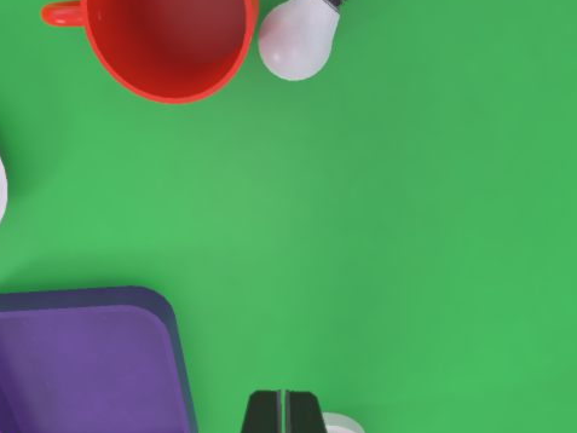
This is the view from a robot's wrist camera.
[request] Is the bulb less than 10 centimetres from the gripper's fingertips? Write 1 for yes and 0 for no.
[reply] 0
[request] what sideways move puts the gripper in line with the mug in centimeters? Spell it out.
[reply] eight centimetres left
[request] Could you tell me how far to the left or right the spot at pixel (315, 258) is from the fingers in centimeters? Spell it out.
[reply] three centimetres right
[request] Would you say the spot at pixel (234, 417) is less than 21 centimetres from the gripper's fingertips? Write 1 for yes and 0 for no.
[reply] 0
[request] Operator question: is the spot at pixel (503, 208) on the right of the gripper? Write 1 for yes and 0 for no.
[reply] 1
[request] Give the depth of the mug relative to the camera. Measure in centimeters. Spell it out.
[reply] thirty-six centimetres
